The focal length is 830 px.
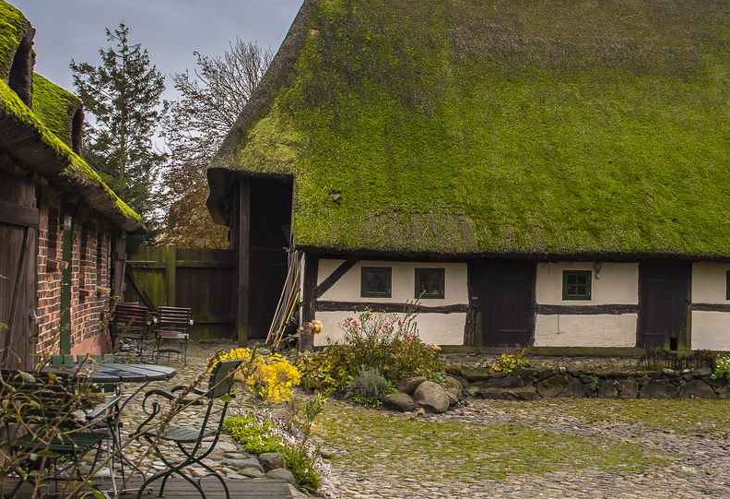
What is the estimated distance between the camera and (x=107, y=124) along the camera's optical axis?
2931 centimetres

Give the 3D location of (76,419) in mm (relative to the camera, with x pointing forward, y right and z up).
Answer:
(5210, -1678, -992)

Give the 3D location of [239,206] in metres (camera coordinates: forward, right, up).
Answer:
(14.83, -2.15, 0.78)

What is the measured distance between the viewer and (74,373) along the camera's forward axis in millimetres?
5304

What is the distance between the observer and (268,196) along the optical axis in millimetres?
16029

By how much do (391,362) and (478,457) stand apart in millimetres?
3560

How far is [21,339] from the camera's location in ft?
22.8

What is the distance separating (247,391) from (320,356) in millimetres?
2068

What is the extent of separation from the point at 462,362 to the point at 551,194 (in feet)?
10.5

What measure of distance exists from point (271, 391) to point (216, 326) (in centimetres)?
1081

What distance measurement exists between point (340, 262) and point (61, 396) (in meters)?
8.45

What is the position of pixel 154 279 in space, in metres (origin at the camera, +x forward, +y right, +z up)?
(17.70, -4.25, -0.59)

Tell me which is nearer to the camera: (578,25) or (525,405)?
(525,405)

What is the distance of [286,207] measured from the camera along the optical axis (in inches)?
636

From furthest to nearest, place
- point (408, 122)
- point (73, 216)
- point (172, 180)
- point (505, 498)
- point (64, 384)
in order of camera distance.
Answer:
point (172, 180)
point (408, 122)
point (73, 216)
point (505, 498)
point (64, 384)

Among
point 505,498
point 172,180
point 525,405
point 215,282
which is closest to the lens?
point 505,498

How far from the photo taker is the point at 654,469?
8.19 meters

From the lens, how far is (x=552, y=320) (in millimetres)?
13763

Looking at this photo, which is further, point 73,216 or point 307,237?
point 307,237

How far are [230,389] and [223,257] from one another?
12.7 m

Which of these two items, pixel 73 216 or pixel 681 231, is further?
pixel 681 231

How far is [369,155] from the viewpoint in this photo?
13.9 m

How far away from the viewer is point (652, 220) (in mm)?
13582
